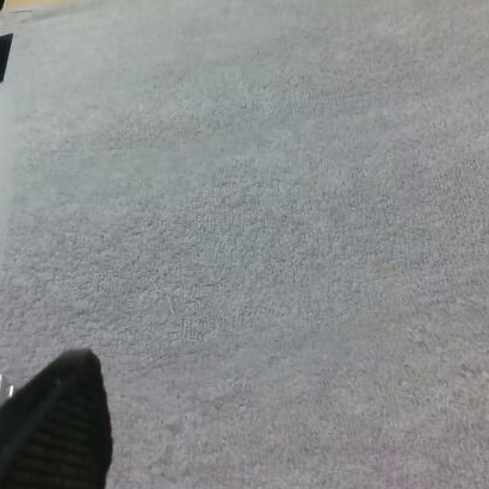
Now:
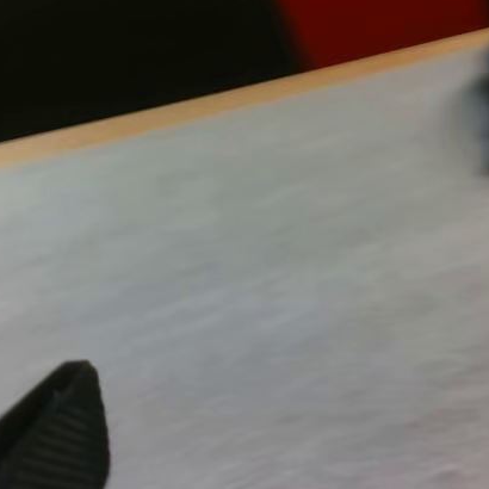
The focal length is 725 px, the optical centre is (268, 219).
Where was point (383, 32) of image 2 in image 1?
out of view
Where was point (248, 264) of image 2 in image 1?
[482, 75]
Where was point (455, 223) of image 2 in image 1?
out of view
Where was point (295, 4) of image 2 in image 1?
out of view
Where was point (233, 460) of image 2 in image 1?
[444, 278]
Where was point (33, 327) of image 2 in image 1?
[237, 122]
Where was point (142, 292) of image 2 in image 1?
[354, 97]
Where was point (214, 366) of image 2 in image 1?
[430, 179]
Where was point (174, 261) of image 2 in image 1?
[394, 68]
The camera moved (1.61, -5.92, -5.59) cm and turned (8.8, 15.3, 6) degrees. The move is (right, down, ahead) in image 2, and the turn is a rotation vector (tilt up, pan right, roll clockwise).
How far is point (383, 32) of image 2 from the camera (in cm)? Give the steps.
Same point in image 1: out of view, so can't triangulate
Depth by eye ≈ 103.2 cm
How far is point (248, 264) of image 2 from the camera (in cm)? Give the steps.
Same point in image 1: (482, 75)
Lens distortion: small
Corrected for the turn = (482, 75) rotated by (-8.8, -15.3, -6) degrees = (271, 181)
Disparity in y = 181 − 264 = -83 px
Pixels from centre = 181 − 219 = -38 px
Depth = (focal length × move down − pixels from centre × move ahead) / disparity = (725 × (-5.92) − (-38) × (-5.59)) / (-83) = (-4292 − 212.42) / (-83) = -4504.42 / (-83) = 54.3 cm
